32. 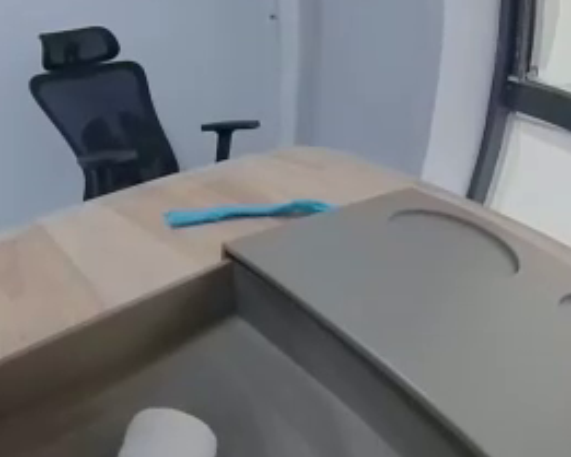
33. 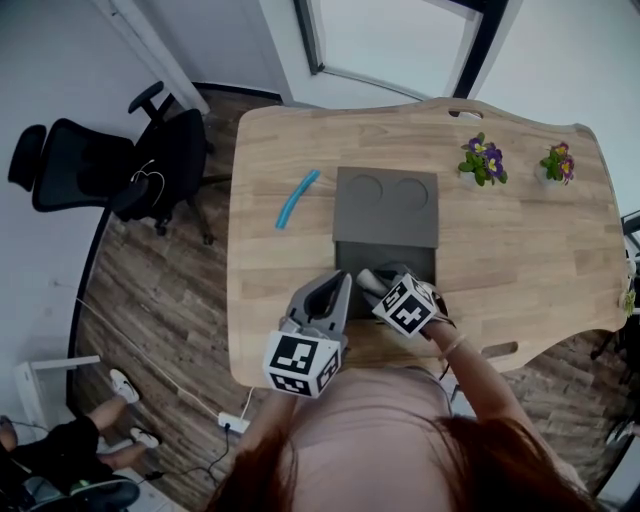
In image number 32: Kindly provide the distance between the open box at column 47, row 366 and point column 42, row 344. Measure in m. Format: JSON {"answer_m": 0.012}
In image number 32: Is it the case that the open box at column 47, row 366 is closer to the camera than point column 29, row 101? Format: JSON {"answer": true}
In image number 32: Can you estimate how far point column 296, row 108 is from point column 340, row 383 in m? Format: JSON {"answer_m": 1.538}
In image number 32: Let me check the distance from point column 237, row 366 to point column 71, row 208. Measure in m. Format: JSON {"answer_m": 0.302}
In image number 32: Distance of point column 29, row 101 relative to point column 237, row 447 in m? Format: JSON {"answer_m": 1.952}
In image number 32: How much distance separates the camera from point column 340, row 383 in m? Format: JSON {"answer_m": 0.137}
